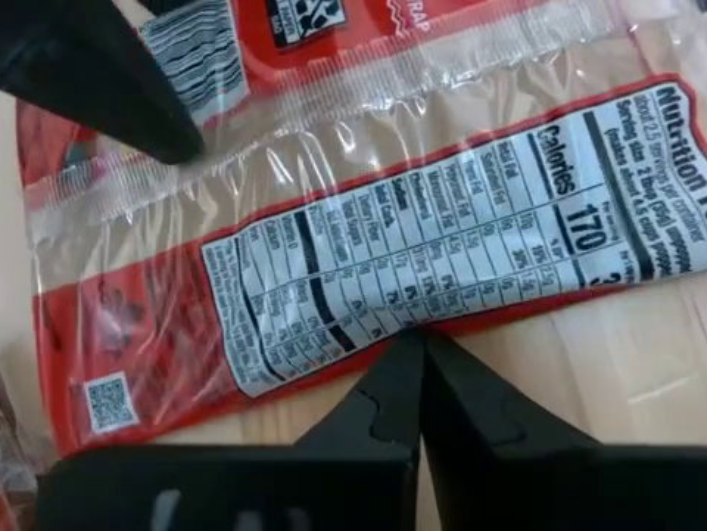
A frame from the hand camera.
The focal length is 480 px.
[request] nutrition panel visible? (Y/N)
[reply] Y
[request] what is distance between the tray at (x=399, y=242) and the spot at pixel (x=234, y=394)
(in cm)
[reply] not visible
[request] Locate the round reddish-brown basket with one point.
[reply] no round reddish-brown basket in this image
